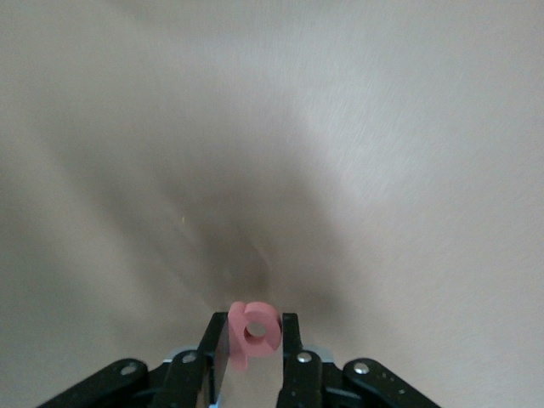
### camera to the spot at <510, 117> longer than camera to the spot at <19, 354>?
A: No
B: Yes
A

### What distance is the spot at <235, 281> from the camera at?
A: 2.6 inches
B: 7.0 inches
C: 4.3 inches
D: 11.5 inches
B

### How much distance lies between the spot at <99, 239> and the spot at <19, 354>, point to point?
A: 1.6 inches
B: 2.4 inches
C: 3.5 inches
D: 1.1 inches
C

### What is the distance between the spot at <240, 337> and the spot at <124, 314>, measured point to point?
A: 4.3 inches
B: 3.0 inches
B

